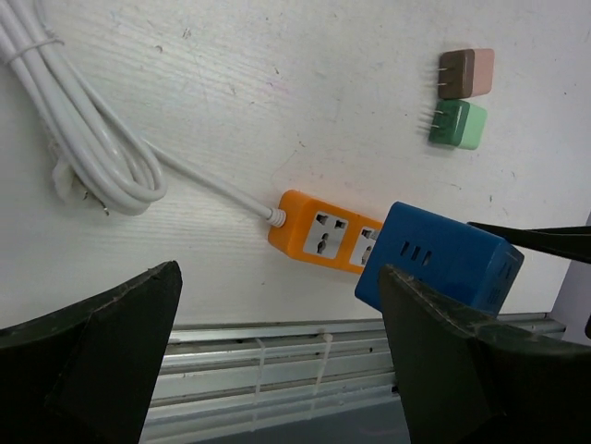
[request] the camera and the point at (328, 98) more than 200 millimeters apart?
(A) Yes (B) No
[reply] A
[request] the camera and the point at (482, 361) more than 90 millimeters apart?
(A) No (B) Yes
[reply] A
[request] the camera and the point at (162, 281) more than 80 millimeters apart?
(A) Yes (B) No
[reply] A
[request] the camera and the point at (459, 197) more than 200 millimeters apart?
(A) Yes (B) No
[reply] A
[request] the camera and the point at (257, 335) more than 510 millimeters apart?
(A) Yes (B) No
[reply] B
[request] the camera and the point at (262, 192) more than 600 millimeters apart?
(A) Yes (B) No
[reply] B
